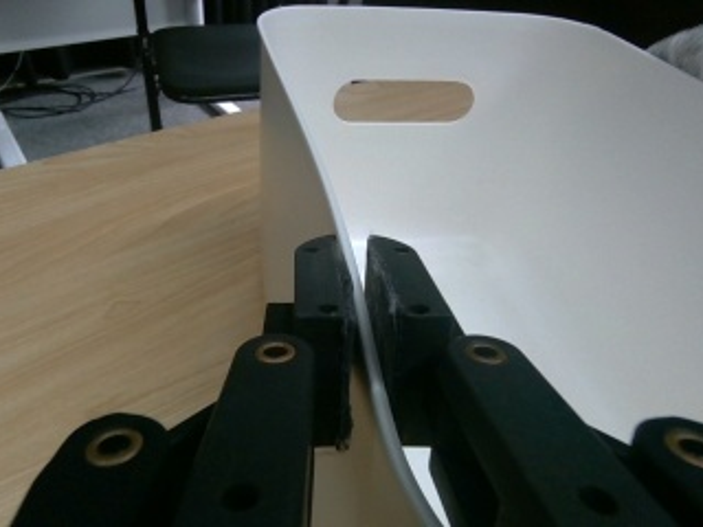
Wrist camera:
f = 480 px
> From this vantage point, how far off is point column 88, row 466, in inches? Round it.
2
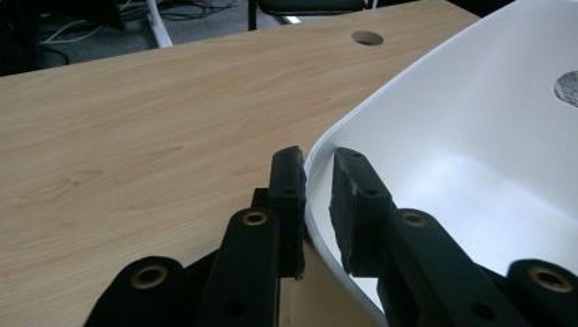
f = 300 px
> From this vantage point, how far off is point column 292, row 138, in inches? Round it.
12
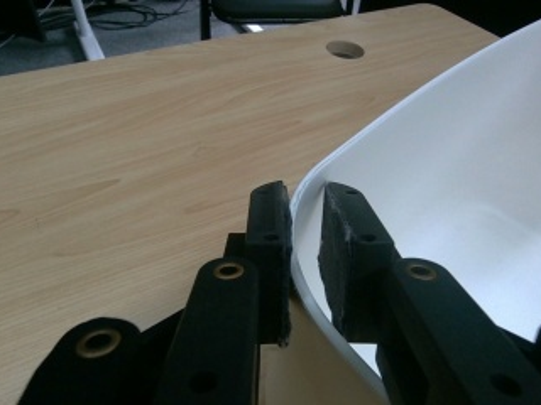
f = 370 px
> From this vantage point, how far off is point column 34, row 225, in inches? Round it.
10
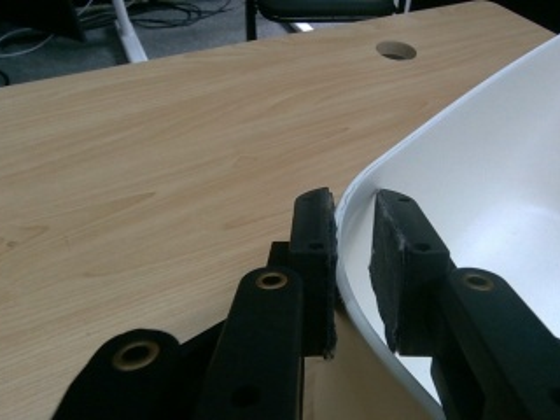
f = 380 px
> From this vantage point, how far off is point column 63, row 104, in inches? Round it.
15
